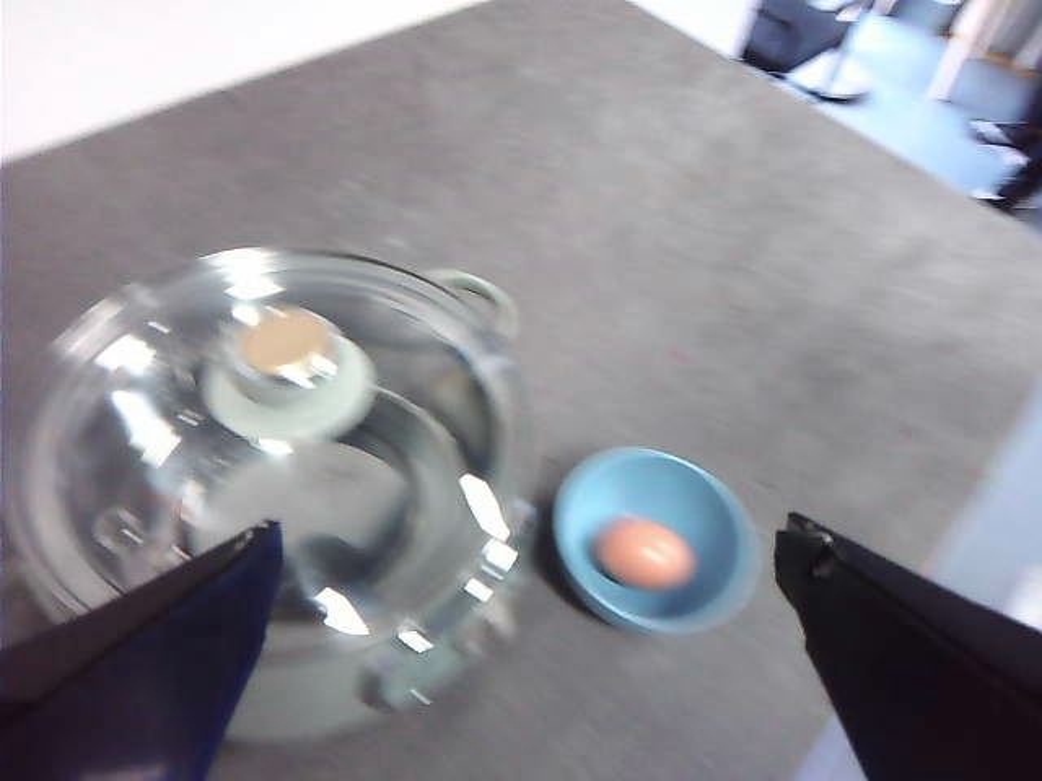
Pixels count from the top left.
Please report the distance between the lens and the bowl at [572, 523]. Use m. approx. 0.478 meters
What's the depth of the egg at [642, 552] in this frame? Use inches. approx. 18.7 inches
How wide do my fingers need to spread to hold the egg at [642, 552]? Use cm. approx. 4.4 centimeters
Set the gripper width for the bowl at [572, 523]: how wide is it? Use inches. approx. 5.1 inches
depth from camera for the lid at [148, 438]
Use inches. approx. 14.4 inches
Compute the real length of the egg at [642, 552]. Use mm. approx. 65 millimeters
